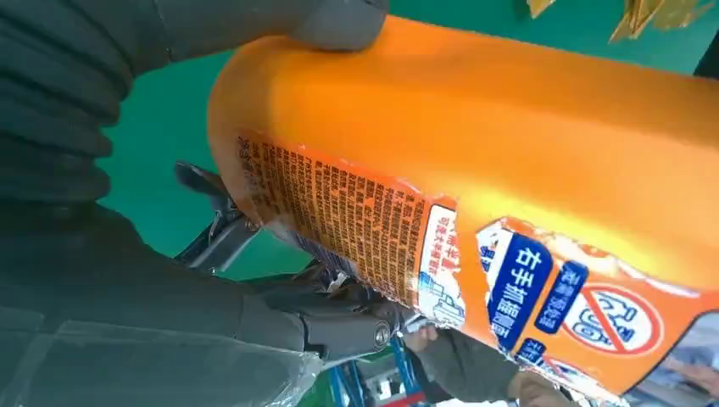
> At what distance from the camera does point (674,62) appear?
43.5 centimetres
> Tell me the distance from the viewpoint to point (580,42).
38.7 centimetres
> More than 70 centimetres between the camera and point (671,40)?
no
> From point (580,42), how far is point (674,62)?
15.0 centimetres
